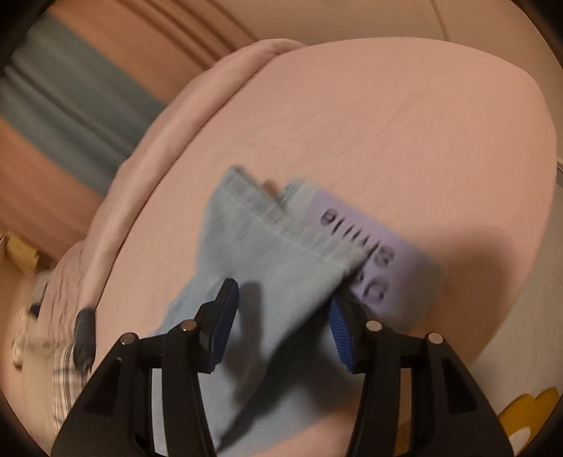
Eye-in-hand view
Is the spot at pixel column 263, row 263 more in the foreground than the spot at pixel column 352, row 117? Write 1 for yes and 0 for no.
1
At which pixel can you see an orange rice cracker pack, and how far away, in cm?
No orange rice cracker pack in this image.
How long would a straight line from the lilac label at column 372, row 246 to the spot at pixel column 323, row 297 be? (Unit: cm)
4.0cm.
